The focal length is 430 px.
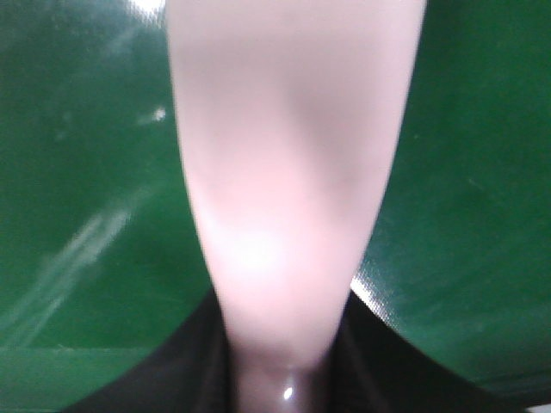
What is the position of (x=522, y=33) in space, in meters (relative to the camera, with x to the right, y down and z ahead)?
(0.072, -0.046, 0.126)

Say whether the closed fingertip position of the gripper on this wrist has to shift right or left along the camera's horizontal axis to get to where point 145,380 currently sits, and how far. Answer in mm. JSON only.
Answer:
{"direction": "left", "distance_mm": 20}

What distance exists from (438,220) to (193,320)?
3.96 inches

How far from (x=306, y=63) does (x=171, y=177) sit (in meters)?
0.09

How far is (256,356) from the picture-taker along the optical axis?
9.0 centimetres

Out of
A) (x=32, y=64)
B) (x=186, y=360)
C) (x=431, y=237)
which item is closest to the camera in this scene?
(x=186, y=360)

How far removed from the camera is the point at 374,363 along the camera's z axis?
7.4 cm

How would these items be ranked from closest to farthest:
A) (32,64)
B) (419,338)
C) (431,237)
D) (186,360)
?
(186,360)
(32,64)
(431,237)
(419,338)

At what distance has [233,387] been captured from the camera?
0.325 feet

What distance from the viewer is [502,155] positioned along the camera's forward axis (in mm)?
142

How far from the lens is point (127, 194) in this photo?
148 mm

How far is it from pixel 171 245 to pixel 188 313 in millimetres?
32

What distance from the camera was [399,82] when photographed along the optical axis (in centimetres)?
11.7

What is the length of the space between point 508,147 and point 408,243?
0.153ft

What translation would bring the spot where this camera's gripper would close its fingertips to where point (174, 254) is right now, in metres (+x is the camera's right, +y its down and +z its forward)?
(-0.038, -0.007, 0.039)

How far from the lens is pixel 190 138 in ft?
0.28

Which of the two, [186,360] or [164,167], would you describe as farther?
[164,167]

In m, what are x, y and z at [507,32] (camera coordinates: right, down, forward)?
(0.068, -0.047, 0.125)

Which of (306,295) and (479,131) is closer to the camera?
(306,295)

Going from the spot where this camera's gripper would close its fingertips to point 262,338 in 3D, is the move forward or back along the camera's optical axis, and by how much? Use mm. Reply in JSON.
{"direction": "back", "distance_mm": 32}

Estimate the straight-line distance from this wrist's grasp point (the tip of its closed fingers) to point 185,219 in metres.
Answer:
0.05

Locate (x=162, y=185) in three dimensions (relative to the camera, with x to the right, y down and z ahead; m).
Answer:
(-0.039, -0.002, 0.146)

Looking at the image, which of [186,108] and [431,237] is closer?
[186,108]

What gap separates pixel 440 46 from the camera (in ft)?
0.41

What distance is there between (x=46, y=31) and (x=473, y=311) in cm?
18.0

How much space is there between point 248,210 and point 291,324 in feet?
0.08

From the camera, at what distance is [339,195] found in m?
0.09
